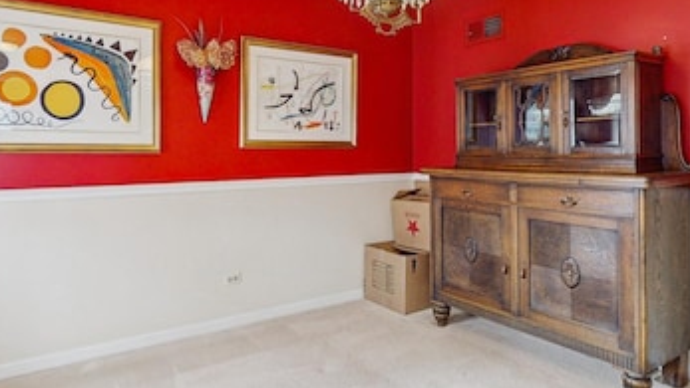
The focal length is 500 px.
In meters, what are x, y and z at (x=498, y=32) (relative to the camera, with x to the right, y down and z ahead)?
(1.10, -1.18, 3.56)

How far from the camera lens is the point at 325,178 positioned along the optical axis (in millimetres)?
3796

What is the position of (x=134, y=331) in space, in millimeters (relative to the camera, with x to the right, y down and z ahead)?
(-1273, 811, 3032)

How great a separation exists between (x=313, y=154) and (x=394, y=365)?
1.62 metres

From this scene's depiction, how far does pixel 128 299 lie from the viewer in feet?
9.83

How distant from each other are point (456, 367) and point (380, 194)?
5.34 ft

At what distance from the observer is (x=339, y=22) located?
12.4 feet

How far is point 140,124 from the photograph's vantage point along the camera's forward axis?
2958 mm

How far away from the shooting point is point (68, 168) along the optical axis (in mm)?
2767

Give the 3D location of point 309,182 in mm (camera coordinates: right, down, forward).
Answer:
(-275, -102, 3708)

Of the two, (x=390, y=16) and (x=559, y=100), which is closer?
(x=390, y=16)

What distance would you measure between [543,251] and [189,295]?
213cm

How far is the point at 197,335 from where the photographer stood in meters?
3.24

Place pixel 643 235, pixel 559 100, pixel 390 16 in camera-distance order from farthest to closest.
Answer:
pixel 559 100 → pixel 643 235 → pixel 390 16

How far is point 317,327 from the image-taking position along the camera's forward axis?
11.1 feet

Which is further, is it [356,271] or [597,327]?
[356,271]

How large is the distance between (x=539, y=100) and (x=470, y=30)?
42.2 inches

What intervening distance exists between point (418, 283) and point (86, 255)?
221 centimetres

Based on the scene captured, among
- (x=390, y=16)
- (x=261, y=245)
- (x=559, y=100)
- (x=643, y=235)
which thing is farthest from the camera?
(x=261, y=245)

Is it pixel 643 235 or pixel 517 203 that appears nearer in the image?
pixel 643 235

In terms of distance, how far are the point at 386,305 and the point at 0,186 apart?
2.59m

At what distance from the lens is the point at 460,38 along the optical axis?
12.6 ft

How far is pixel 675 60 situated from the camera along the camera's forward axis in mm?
2689
